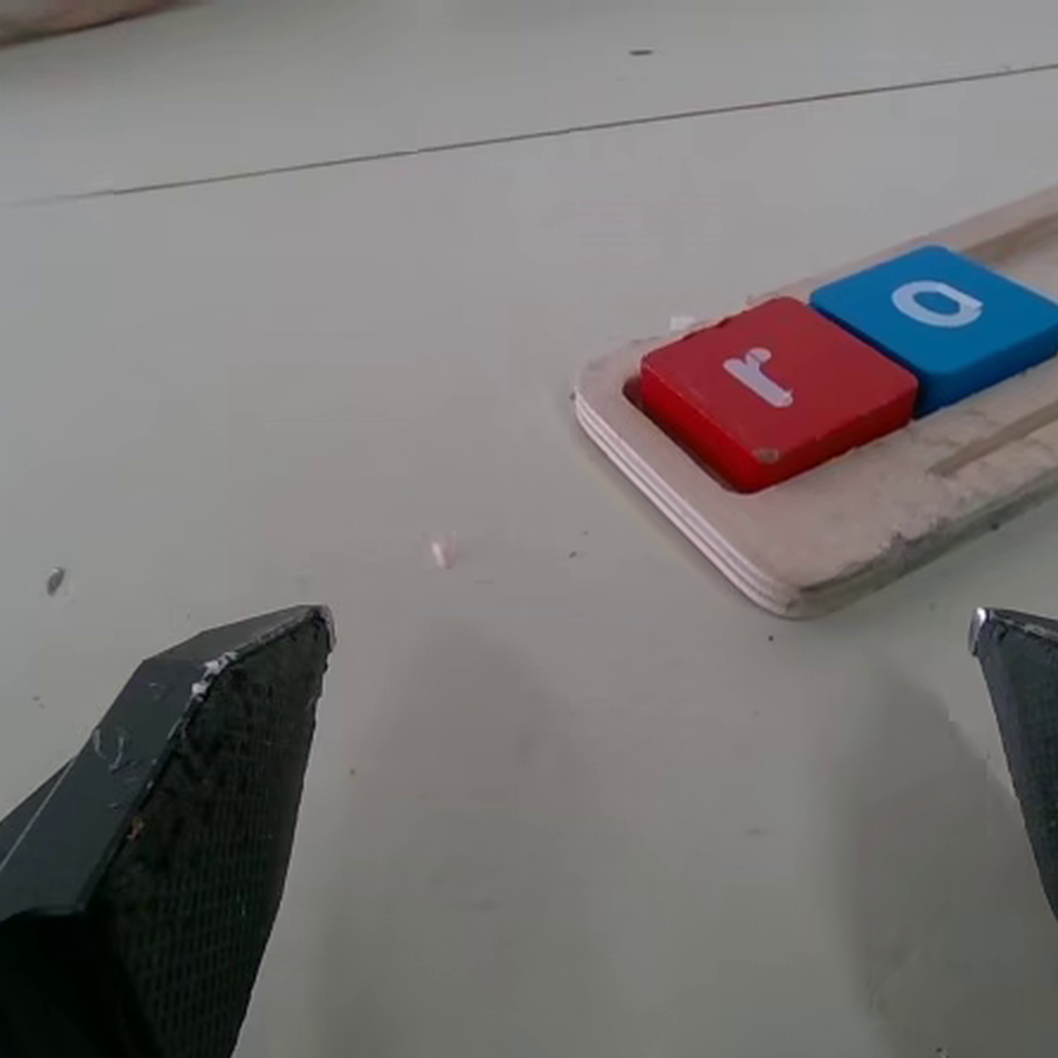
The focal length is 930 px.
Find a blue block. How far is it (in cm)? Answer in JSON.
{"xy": [961, 326], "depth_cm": 14.5}
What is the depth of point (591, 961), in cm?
9.1
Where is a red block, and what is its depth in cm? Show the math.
Location: (772, 390)
Edges: (672, 436), (872, 347)
Apparent span = sqrt((872 - 672)^2 + (436 - 347)^2) = 219 px
Physical span ≈ 3.3 cm
Depth = focal length * physical span / apparent span = 930 * 3.3 / 219 = 14.0 cm
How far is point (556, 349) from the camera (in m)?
0.16
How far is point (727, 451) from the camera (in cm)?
13.2
